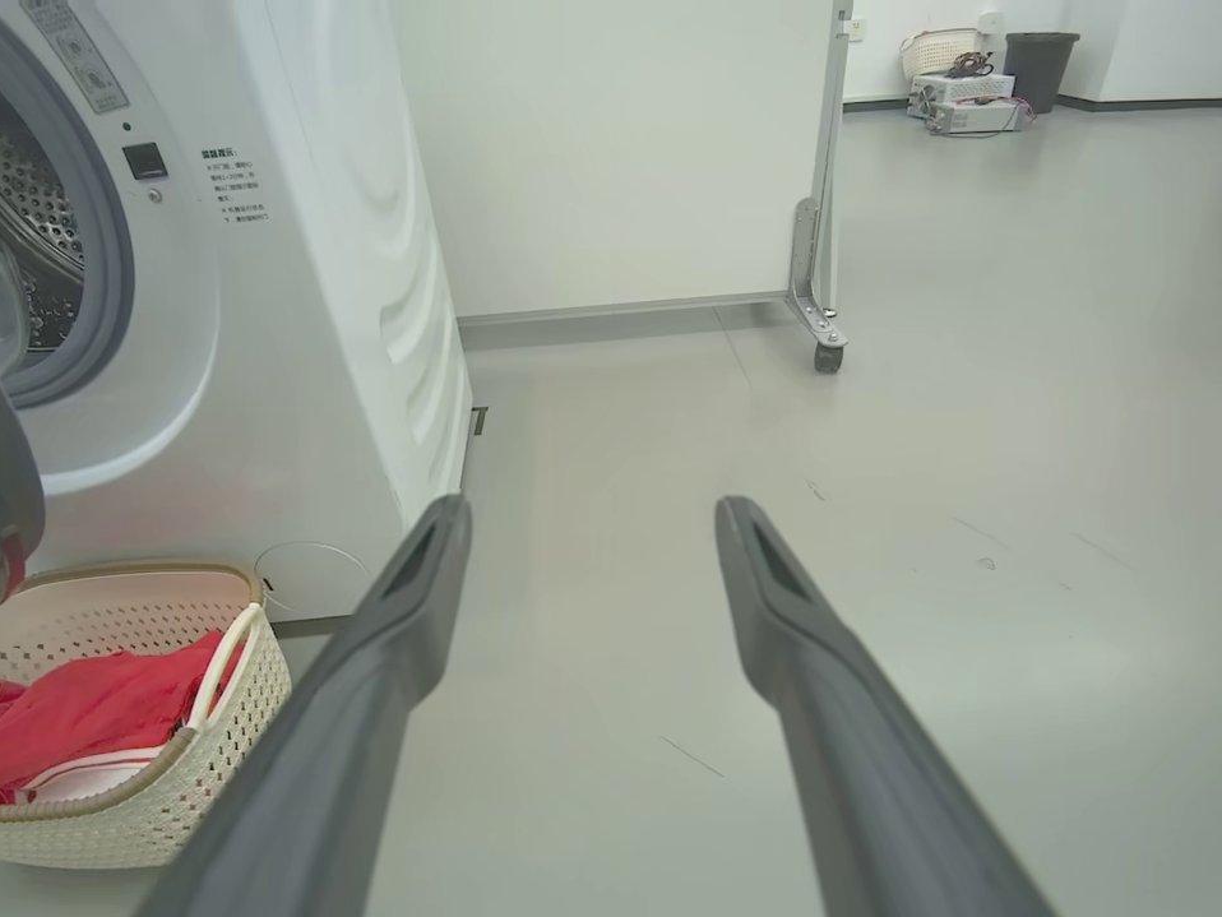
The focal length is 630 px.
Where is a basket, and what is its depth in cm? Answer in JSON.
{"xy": [140, 608], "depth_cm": 59.7}
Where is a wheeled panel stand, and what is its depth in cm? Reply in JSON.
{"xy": [815, 313], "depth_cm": 102.9}
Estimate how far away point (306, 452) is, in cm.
53.7
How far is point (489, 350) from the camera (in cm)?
124.7
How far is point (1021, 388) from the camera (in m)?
0.859
